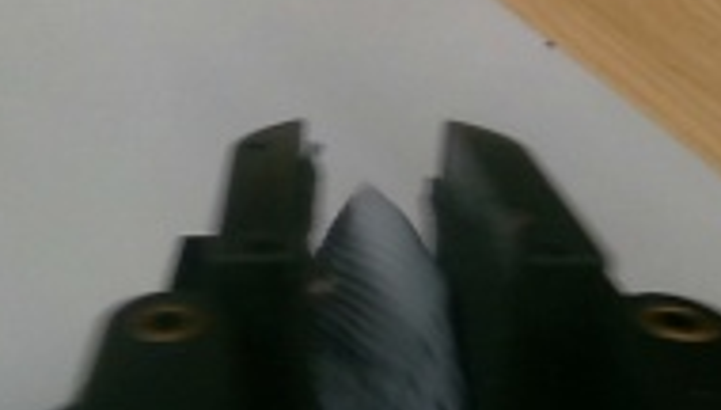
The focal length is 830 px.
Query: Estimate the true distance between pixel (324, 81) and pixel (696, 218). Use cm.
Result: My estimate is 10.2 centimetres.
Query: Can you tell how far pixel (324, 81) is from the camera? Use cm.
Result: Depth: 22.7 centimetres.
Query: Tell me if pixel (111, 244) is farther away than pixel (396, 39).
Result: no
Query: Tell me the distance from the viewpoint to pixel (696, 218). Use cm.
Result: Maybe 21.4 centimetres.
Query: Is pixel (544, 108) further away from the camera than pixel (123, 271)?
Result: yes
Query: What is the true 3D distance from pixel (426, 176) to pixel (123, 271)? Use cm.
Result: Estimated: 7.9 centimetres.
